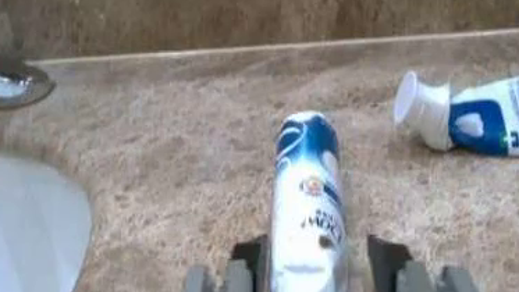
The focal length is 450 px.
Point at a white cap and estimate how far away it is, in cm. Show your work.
Position in the image: (430, 116)
Edges: (394, 111), (448, 111)
Apparent span = 448 - 394 = 54 px
True span ≈ 3.4 cm
Depth = focal length * true span / apparent span = 450 * 3.4 / 54 = 28.3 cm
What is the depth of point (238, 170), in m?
0.315
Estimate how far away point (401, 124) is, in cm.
29.3
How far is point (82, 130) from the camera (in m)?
0.385
